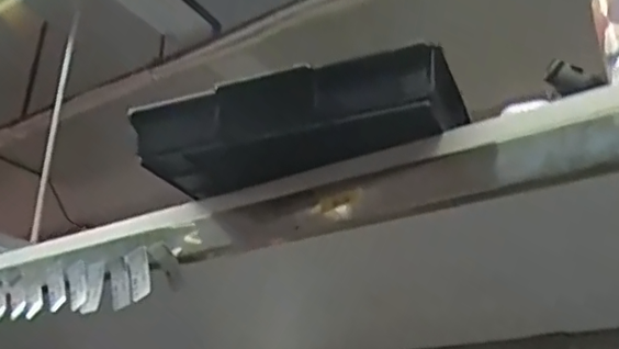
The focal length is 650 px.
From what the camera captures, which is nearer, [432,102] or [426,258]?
[432,102]

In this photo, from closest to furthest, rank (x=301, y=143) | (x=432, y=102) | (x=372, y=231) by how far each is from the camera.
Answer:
(x=432, y=102), (x=301, y=143), (x=372, y=231)

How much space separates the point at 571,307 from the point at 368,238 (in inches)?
27.59

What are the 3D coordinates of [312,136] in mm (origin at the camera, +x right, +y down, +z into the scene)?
(2, -31, 531)

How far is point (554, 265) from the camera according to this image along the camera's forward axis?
2.06 metres

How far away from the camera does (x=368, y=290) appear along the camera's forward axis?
7.046ft

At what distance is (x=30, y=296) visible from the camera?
71.4 cm

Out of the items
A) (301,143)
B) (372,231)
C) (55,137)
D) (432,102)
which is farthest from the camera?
(55,137)

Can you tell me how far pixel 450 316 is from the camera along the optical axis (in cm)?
223.0

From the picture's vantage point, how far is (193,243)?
0.61 metres

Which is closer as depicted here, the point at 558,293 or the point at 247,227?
the point at 247,227

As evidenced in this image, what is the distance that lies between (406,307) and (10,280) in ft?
5.32

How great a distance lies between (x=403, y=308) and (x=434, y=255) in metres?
0.23

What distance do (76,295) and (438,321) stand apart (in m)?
1.73

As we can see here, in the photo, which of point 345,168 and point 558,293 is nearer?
point 345,168

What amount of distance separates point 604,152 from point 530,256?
1728mm

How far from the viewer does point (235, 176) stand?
584 mm

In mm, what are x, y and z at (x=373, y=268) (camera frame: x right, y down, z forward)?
(206, 301, 2097)

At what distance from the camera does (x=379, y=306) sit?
85.79 inches

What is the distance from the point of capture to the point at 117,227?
703 mm

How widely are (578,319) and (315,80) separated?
1.90 meters

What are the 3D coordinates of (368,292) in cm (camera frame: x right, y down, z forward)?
(19.3, 38.7, 214.5)

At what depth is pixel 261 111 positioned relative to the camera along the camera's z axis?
1.716 ft
